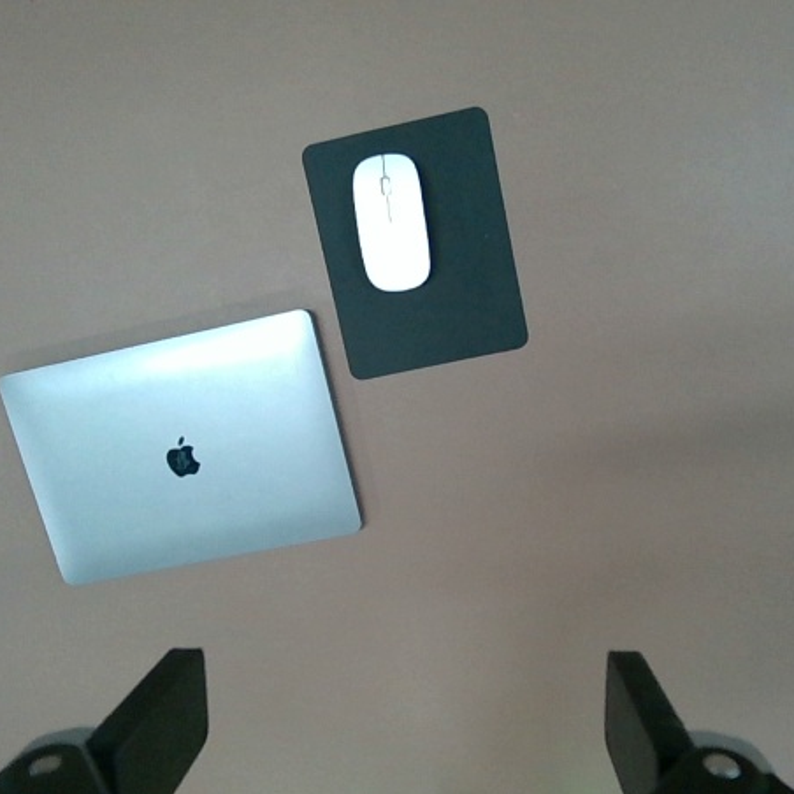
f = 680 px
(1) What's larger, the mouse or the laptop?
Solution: It's the laptop.
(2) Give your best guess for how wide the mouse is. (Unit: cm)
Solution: It measures about 5.8 centimeters.
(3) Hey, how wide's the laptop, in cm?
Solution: My estimate is 21.0 centimeters.
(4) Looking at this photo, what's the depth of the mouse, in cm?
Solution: 57.3 centimeters from the camera.
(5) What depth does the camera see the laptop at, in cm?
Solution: 63.5 centimeters or so.
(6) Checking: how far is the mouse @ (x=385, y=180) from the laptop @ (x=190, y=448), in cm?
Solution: About 30.2 centimeters, straight-line.
